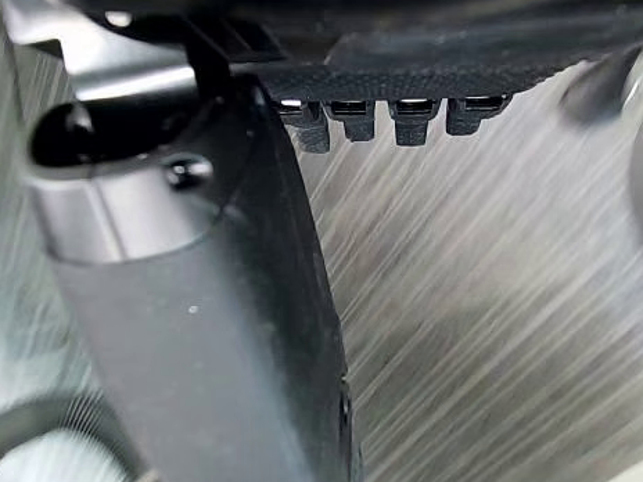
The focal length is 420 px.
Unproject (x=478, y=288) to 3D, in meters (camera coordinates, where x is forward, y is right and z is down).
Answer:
(0.614, 0.238, 0.073)

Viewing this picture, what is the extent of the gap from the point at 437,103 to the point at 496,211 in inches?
19.77

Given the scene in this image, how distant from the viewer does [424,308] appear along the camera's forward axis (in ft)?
2.17

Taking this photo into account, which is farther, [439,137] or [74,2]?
[439,137]

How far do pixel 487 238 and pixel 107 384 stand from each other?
0.59 meters

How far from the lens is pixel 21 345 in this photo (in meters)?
1.15

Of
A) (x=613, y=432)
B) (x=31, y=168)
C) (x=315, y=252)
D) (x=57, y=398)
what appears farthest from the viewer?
(x=613, y=432)

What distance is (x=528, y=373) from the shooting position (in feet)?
2.04

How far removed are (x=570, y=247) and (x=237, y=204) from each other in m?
0.60

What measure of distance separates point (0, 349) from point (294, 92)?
4.611 feet

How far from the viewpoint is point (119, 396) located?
0.06 meters

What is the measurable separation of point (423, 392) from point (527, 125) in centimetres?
46.8

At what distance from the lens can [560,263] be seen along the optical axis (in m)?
0.55

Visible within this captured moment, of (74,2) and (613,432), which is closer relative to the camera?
(74,2)

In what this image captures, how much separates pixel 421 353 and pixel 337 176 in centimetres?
32.5

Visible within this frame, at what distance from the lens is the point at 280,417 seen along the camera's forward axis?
0.06 meters

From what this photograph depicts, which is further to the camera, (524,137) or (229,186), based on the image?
(524,137)

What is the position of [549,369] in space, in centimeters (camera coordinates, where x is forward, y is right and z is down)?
(60.7, 34.6, 19.6)

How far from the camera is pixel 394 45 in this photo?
0.05 m

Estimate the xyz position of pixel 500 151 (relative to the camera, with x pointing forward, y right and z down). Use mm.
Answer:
(540, 243, -121)

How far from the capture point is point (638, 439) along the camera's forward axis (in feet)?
1.91

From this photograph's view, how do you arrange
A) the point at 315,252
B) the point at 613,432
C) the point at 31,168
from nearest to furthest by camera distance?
the point at 31,168 < the point at 315,252 < the point at 613,432

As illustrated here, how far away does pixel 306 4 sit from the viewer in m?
0.04
